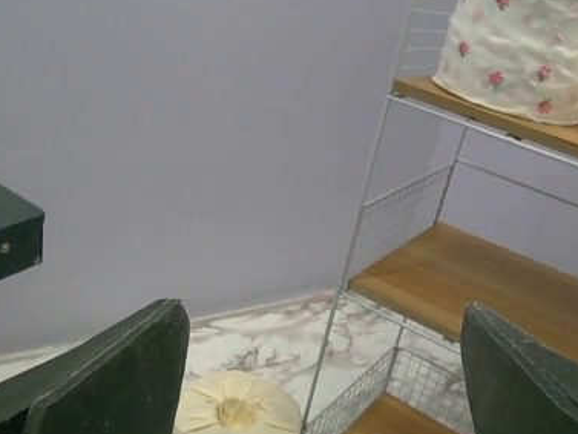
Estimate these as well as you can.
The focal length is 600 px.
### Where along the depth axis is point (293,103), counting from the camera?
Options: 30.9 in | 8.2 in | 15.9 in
30.9 in

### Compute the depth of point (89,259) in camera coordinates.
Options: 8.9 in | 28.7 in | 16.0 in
28.7 in

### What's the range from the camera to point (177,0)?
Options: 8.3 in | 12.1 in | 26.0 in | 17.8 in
26.0 in

